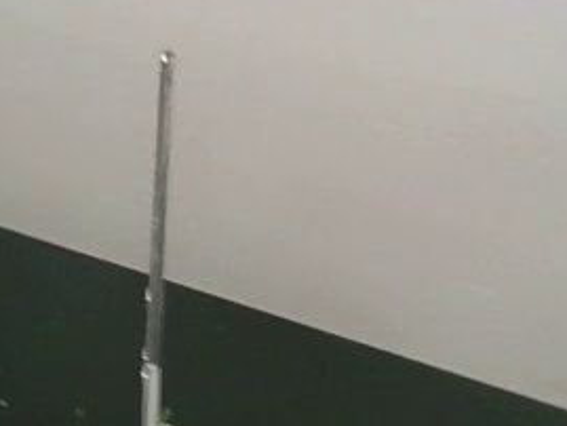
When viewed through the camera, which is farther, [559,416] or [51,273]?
[51,273]

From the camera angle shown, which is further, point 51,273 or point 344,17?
point 51,273

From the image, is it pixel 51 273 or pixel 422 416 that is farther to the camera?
pixel 51 273

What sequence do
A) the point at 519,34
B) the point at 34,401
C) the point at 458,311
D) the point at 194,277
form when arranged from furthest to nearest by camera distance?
the point at 194,277 > the point at 458,311 > the point at 34,401 > the point at 519,34

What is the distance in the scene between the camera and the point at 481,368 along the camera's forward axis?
2.166 ft

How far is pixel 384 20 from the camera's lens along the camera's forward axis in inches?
22.72

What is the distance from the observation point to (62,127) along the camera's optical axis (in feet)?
2.395

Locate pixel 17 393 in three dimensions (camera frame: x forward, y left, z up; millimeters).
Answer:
(602, 202, -137)

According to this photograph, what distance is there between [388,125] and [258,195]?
0.126 meters

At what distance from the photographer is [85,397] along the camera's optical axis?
604mm

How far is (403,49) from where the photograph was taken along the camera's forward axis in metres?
0.580

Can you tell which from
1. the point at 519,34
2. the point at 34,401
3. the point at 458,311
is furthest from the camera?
the point at 458,311

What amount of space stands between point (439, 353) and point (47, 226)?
15.29 inches

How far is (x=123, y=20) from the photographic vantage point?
65.9cm

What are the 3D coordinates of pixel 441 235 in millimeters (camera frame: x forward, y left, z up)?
(626, -115, -18)

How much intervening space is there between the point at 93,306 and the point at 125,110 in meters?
0.170

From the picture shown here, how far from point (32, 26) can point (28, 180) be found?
0.152 metres

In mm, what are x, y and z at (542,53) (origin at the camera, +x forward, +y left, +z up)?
(547, -159, 97)

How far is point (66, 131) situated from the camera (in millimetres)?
730

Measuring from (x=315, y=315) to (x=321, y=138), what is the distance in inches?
6.28

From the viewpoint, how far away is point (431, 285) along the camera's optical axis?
2.129 feet

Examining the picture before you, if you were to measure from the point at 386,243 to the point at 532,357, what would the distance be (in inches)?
5.47

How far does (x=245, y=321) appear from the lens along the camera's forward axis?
2.320ft
